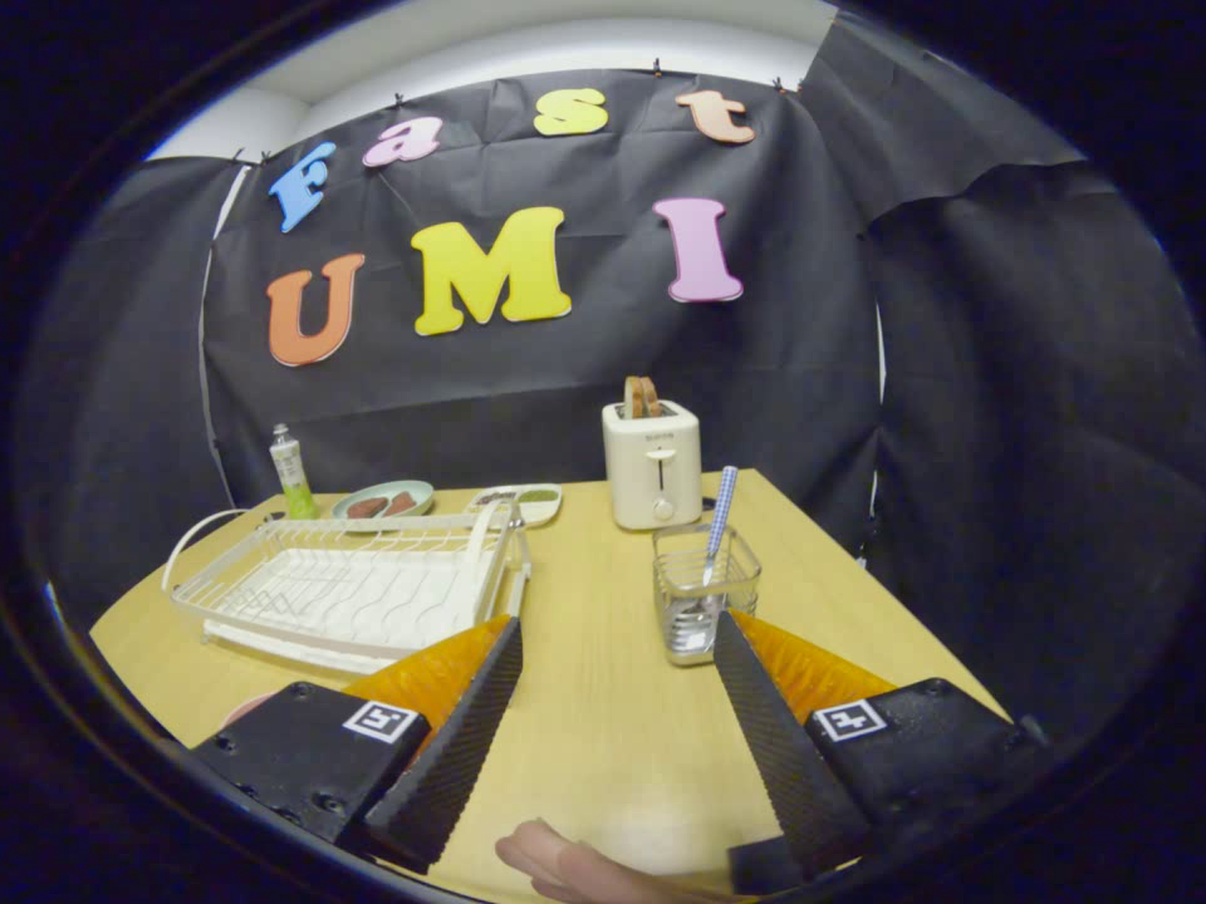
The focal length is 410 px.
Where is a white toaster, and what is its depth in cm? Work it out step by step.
Location: (653, 443)
Endpoints: (607, 468), (699, 460)
Apparent size = sqrt((699 - 607)^2 + (468 - 460)^2) = 92 px
True size: about 12.1 cm
Distance = focal length * true size / apparent size = 410 * 12.1 / 92 = 53.9 cm
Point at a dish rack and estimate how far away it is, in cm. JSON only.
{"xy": [336, 591], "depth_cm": 36.7}
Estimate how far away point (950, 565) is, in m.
0.597
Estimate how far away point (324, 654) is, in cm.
22.7
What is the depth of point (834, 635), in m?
0.295
